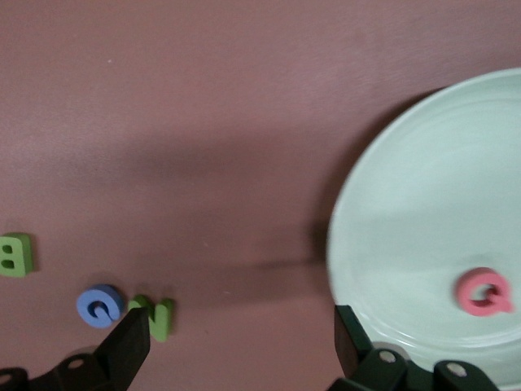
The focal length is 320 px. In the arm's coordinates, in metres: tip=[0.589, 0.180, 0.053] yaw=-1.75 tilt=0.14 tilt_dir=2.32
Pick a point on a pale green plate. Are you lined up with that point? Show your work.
Pale green plate: at (423, 204)
Spot straight below the gripper: (252, 263)
Offset right in the image: about 0.110 m
Offset up in the image: about 0.044 m
Image right, in the arm's axes = (cos(yaw), sin(yaw)) = (cos(-1.75), sin(-1.75)) = (-0.178, -0.984)
Image up, in the arm's axes = (-sin(yaw), cos(yaw)) = (0.984, -0.178)
Move = offset right * image right + offset up * image up = 0.110 * (-0.178, -0.984) + 0.044 * (0.984, -0.178) = (0.024, -0.116) m
Target = tip + move = (0.589, 0.180) + (0.024, -0.116) = (0.613, 0.064) m
Length of the move = sqrt(0.024^2 + (-0.116)^2) = 0.118 m
Lined up (within 0.02 m)? 0.118 >= 0.02, so no
